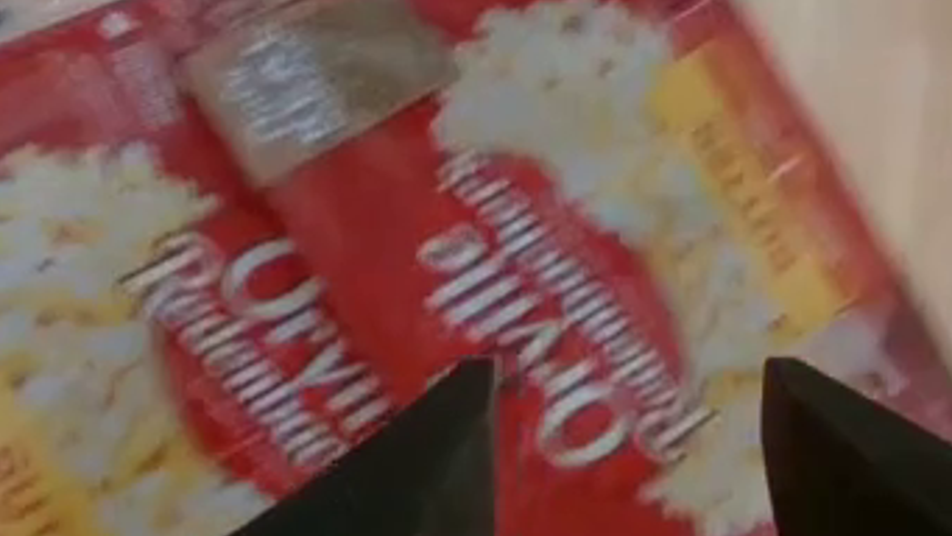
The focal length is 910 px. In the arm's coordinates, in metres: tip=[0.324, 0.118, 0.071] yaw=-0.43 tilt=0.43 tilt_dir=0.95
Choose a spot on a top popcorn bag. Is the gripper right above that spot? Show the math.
Top popcorn bag: pixel (509, 115)
Where the gripper would land: (586, 356)
Offset right in the image ≈ -0.014 m
Offset up in the image ≈ 0.045 m
Image right, in the arm's axes = (cos(yaw), sin(yaw)) = (cos(-0.43), sin(-0.43)) = (0.909, -0.417)
Image up, in the arm's axes = (-sin(yaw), cos(yaw)) = (0.417, 0.909)
Move = offset right * image right + offset up * image up = -0.014 * (0.909, -0.417) + 0.045 * (0.417, 0.909) = (0.006, 0.047) m
Target = tip + move = (0.324, 0.118) + (0.006, 0.047) = (0.330, 0.165) m
Length of the move = sqrt(0.006^2 + 0.047^2) = 0.047 m
Lined up (within 0.02 m)? 0.047 >= 0.02, so no
